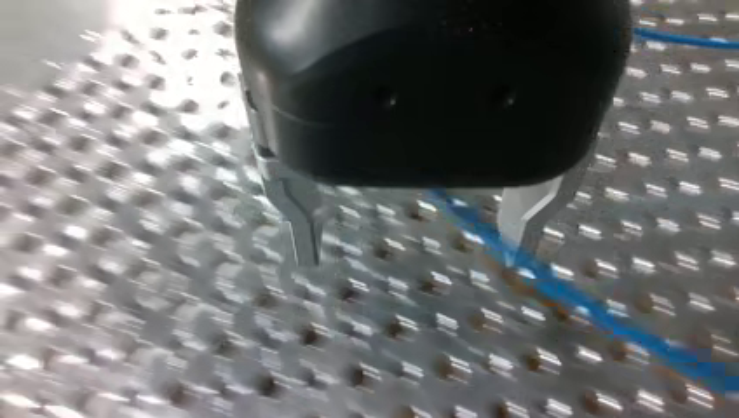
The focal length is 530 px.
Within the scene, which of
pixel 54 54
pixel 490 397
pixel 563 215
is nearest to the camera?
pixel 490 397

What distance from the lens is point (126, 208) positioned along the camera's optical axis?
197mm

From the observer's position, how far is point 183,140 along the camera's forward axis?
21.1cm

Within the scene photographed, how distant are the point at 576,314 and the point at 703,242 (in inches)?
2.17

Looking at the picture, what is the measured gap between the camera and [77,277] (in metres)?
0.185

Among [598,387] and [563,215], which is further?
[563,215]

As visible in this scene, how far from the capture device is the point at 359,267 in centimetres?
18.5

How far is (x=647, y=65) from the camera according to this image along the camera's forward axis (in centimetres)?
22.6

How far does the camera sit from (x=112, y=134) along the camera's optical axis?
212 millimetres

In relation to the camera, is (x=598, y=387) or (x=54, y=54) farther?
(x=54, y=54)

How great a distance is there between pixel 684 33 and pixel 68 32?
274 mm

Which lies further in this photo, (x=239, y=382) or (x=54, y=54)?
(x=54, y=54)

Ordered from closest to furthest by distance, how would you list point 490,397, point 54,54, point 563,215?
1. point 490,397
2. point 563,215
3. point 54,54

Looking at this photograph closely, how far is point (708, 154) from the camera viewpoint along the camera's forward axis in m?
0.204

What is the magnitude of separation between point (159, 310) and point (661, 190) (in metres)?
0.184

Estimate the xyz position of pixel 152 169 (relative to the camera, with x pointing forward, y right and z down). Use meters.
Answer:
(0.205, -0.086, -0.021)

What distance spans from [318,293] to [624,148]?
0.130 metres

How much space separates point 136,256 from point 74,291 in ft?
0.075

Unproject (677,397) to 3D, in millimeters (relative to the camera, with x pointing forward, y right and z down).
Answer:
(162, 92, 53)

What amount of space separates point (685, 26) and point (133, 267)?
0.251 m

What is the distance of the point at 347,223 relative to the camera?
19.3 centimetres

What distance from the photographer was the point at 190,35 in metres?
0.237

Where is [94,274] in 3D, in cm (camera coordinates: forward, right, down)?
(18.5, -9.8, 1.7)
